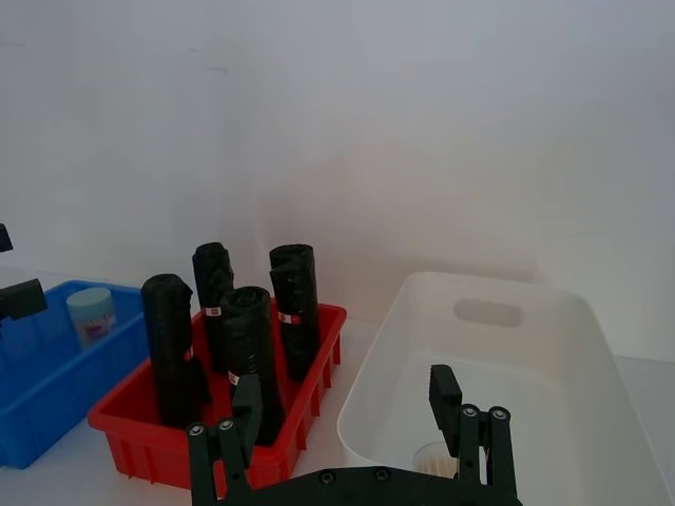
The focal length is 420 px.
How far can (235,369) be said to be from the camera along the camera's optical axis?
351 mm

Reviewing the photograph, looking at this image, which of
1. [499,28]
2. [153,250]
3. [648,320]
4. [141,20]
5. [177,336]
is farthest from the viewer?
[153,250]

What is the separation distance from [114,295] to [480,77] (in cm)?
53.4

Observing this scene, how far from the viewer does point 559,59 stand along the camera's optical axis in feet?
1.395

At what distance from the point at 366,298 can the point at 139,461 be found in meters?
0.351

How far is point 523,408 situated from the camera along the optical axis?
437 mm

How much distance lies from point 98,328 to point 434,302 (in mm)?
417

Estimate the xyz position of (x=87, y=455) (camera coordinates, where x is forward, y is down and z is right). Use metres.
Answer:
(0.394, 0.194, -0.239)

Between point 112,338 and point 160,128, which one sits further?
point 160,128

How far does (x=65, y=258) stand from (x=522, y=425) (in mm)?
785

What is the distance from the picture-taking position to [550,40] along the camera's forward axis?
422 mm

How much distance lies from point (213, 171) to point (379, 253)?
267 millimetres

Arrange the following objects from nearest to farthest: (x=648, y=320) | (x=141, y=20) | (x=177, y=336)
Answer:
(x=177, y=336), (x=648, y=320), (x=141, y=20)

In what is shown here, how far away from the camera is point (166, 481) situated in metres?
0.366

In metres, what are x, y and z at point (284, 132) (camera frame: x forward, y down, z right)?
(0.549, -0.160, -0.068)

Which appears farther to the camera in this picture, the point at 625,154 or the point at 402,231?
the point at 402,231

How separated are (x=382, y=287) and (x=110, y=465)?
379mm

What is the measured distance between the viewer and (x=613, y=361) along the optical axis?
0.333 m

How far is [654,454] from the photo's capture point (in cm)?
25.0

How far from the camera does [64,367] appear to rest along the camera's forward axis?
1.336 feet

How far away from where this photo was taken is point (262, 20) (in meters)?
0.501

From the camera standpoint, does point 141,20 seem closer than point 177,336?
No

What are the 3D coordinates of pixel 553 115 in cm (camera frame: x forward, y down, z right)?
(44.7, -15.0, 23.5)
